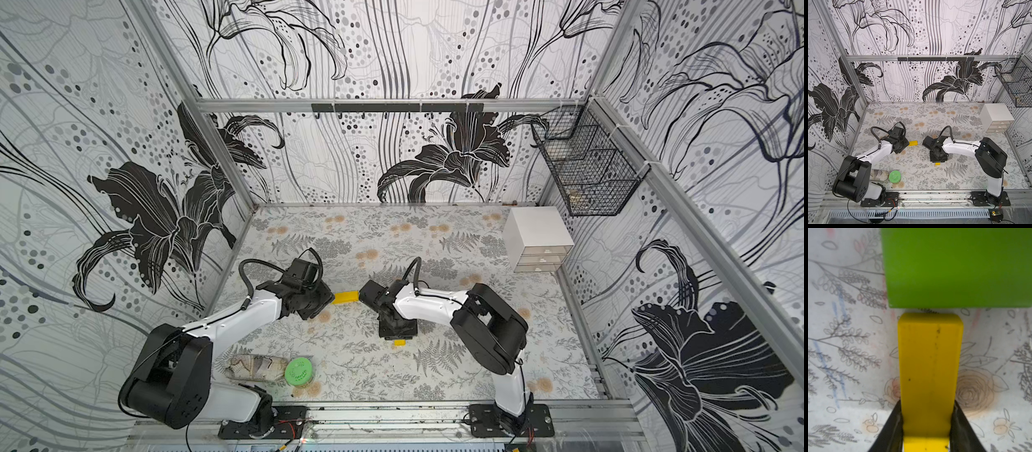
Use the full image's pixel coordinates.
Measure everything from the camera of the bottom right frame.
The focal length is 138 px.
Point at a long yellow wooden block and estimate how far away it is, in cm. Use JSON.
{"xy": [929, 368], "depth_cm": 6.8}
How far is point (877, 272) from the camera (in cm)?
6.6
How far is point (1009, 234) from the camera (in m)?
0.049
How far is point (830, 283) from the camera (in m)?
0.068
